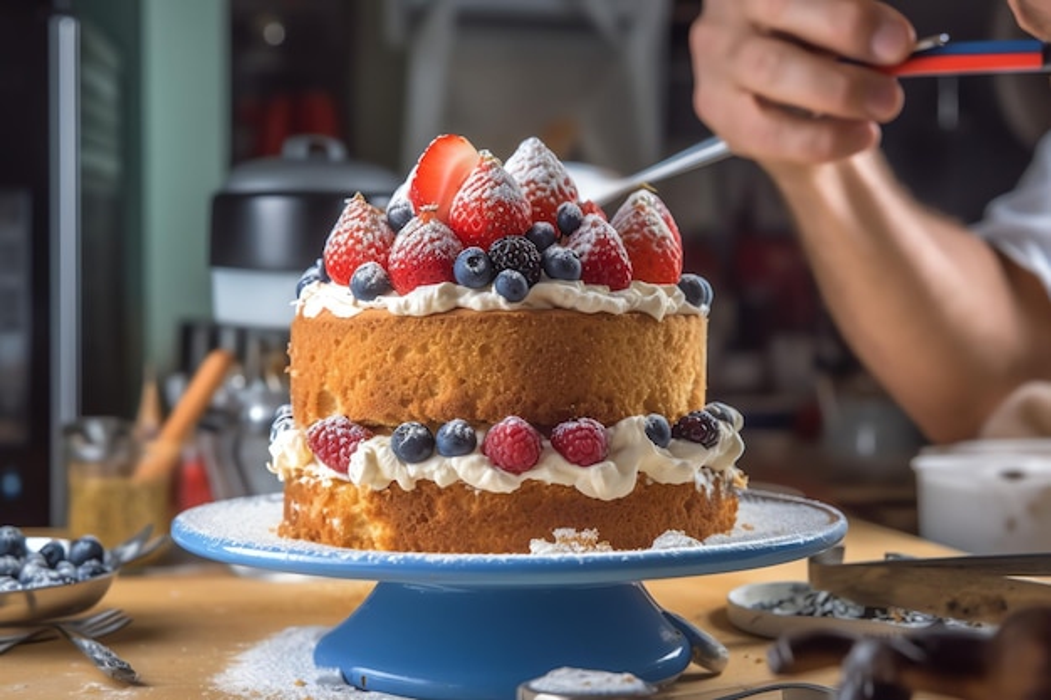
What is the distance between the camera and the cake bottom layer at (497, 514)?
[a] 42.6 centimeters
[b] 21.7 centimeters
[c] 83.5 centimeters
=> c
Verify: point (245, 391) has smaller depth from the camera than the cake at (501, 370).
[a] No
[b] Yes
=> a
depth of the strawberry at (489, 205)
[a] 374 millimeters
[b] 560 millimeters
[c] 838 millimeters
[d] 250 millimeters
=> c
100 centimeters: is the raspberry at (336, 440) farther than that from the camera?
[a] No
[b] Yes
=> a
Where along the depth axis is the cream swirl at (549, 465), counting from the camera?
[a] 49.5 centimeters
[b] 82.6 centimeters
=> b
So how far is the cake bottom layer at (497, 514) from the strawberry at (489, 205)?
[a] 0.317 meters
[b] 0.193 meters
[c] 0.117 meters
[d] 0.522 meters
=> c
